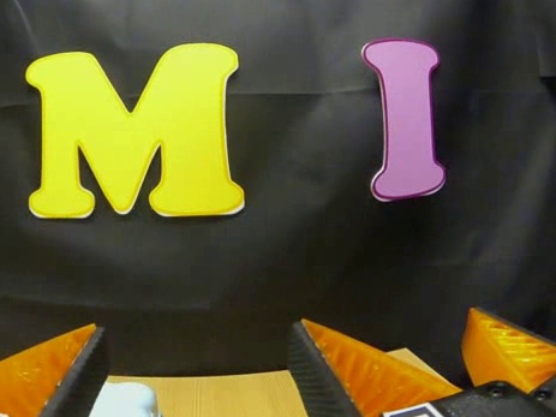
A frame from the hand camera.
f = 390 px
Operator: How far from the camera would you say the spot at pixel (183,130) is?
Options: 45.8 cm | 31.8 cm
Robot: 45.8 cm
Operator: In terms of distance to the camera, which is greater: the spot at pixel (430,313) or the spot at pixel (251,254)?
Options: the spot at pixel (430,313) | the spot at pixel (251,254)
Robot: the spot at pixel (430,313)
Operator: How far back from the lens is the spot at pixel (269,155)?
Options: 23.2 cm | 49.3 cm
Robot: 49.3 cm
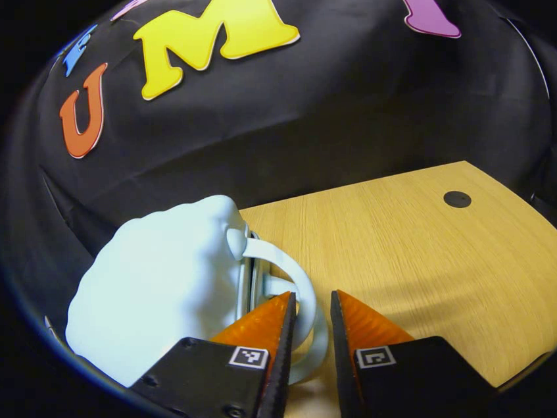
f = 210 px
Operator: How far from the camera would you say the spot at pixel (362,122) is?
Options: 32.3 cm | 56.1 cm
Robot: 32.3 cm
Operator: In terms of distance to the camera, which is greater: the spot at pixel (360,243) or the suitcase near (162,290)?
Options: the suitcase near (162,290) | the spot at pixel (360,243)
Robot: the spot at pixel (360,243)
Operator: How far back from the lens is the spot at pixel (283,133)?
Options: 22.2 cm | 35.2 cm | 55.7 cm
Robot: 35.2 cm
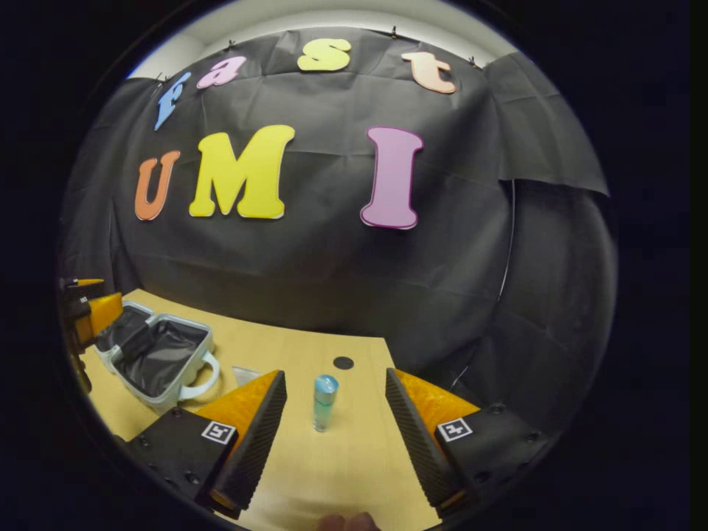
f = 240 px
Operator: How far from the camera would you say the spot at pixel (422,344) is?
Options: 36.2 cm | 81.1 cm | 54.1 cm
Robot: 81.1 cm
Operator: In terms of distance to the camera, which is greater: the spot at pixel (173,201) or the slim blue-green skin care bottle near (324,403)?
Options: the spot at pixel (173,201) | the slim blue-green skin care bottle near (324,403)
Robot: the spot at pixel (173,201)
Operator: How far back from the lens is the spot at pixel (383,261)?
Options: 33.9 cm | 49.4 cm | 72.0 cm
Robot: 72.0 cm
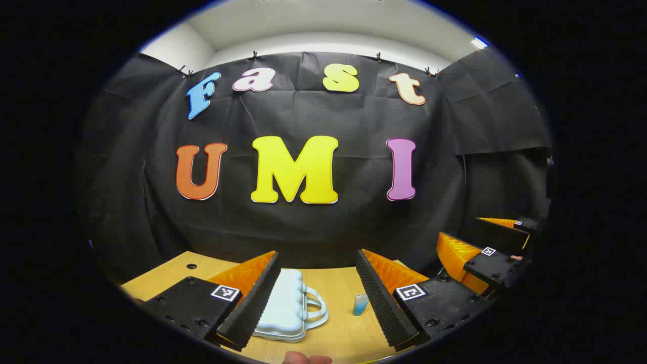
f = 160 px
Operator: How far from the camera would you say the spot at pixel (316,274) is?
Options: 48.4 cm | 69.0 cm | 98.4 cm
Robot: 48.4 cm
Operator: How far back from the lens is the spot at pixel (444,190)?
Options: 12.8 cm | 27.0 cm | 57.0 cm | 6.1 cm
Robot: 57.0 cm
